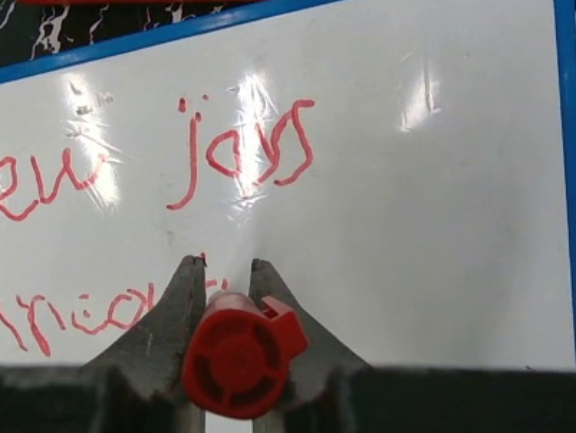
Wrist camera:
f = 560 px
Measured from the camera, the red marker at (242, 348) is 7.8 centimetres away.
To grasp the red marker at (242, 348), the gripper must open about 1.4 centimetres.
The whiteboard at (372, 133) lies at roughly 19.7 centimetres from the camera.
The real-world distance between the red marker at (242, 348) and the whiteboard at (372, 133) is approximately 13.5 centimetres.
